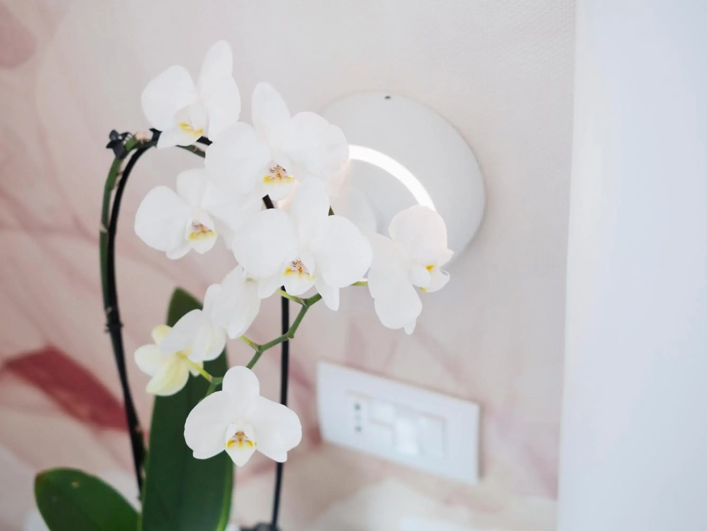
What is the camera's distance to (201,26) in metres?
0.71

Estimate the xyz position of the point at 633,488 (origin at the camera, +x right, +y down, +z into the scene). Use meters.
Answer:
(0.18, 0.14, 0.41)

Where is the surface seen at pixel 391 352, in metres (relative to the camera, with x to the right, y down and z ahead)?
(0.05, 0.11, 0.79)

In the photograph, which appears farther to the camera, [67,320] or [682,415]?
[67,320]

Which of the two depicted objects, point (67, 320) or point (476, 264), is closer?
point (476, 264)

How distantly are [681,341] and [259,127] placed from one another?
0.97 ft

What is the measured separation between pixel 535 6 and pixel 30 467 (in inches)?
46.0

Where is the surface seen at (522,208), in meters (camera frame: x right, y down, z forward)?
(0.17, -0.06, 0.64)

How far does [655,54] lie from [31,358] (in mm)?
1087

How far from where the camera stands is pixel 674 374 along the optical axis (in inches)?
14.8

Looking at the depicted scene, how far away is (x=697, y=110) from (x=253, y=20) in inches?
19.0

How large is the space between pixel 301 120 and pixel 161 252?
0.52 m

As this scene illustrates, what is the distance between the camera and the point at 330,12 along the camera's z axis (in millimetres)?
641

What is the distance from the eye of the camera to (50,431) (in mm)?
1165

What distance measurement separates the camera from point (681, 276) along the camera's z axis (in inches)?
14.1

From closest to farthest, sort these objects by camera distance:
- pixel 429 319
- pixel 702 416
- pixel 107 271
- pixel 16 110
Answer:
pixel 702 416 → pixel 107 271 → pixel 429 319 → pixel 16 110

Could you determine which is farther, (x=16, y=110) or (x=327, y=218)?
(x=16, y=110)

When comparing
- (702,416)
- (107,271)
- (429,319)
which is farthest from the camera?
(429,319)

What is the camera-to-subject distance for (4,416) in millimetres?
1170

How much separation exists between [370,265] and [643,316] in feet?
0.58

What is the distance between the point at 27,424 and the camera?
3.83 ft

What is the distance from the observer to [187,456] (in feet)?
2.34

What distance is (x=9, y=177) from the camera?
95cm
